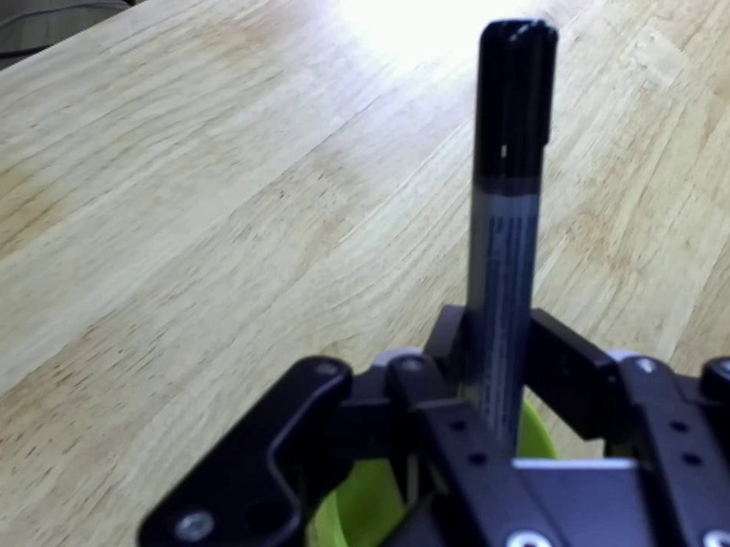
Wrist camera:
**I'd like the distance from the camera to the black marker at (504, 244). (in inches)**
5.6 inches

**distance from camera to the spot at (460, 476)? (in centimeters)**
8.4 centimeters

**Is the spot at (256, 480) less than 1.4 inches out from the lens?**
No

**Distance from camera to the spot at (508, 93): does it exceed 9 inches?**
No

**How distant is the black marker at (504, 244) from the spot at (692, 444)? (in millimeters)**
67 millimeters

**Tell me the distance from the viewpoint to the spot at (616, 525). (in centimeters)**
8.1 centimeters

